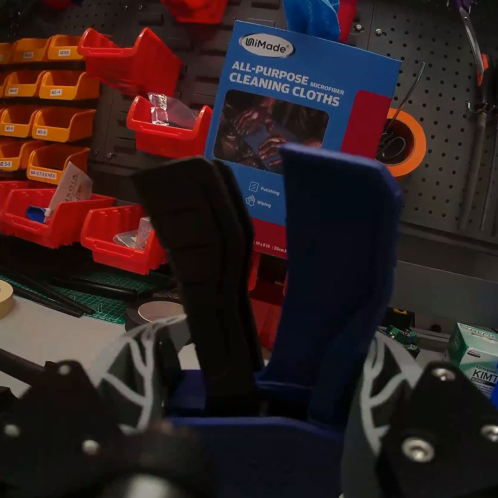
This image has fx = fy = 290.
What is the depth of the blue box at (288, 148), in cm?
30.6
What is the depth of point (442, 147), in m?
0.466
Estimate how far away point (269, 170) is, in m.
0.309
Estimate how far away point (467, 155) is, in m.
0.459
